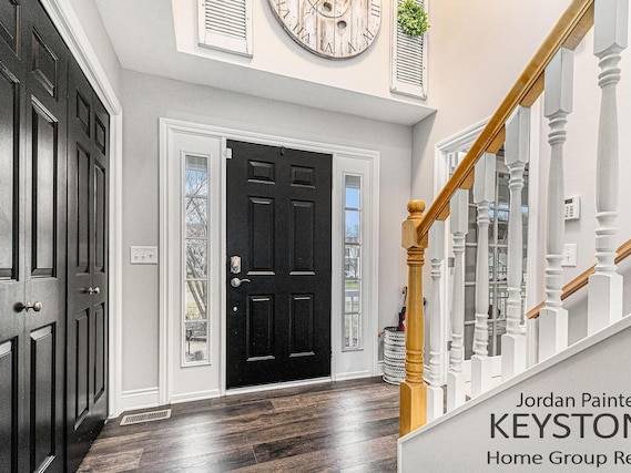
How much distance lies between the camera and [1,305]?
99cm

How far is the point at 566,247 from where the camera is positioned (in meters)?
1.74

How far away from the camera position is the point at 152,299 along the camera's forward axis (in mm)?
2409

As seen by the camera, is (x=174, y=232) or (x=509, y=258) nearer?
(x=509, y=258)

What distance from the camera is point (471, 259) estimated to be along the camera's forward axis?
116 inches

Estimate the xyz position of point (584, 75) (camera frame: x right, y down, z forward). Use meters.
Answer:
(1.41, -0.84, 1.72)

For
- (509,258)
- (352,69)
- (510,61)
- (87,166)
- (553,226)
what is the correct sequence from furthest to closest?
(352,69)
(510,61)
(87,166)
(509,258)
(553,226)

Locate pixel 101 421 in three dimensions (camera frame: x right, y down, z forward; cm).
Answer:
(-126, 110, 206)

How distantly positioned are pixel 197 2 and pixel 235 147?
0.93m

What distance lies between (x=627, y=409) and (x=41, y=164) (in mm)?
1869

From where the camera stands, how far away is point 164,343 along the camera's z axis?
2.41m

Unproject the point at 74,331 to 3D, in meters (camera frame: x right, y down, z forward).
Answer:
(-1.08, 0.43, 1.58)

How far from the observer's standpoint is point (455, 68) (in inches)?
104

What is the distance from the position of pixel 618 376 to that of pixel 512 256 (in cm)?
41

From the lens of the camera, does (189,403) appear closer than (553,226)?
No

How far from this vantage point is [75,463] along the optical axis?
5.34 ft

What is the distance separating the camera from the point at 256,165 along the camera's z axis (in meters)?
2.68

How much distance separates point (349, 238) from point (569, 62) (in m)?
2.16

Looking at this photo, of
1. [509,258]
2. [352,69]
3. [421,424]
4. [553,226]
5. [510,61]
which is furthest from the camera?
[352,69]

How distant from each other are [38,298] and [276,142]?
1.91 m

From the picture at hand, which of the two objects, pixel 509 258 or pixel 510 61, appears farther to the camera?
pixel 510 61

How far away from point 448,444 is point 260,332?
172cm

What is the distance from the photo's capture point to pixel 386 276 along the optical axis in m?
3.04
